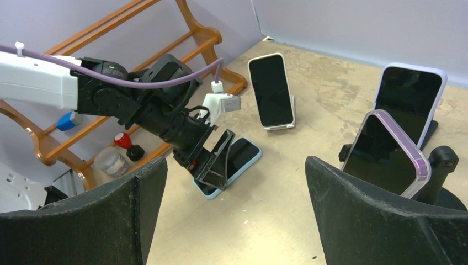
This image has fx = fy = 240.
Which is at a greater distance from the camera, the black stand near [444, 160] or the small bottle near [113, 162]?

the small bottle

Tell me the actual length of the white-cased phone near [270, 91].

approximately 15.7 cm

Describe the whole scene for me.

Several phones are on a light tabletop, some propped up on stands and one lying flat near a black robotic hand. The hand is on a white robot arm with a purple cable running along it. Behind the table on the left there's a wooden slatted structure with a few small colored items near it.

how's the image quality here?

It's evenly lit and clear enough to make out the main objects, though fine detail is limited by the low resolution.

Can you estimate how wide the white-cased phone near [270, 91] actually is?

approximately 7.2 cm

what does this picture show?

A black robotic hand reaching down to a phone on a light table, with other phones propped on stands nearby and two dark gripper fingers in the foreground.

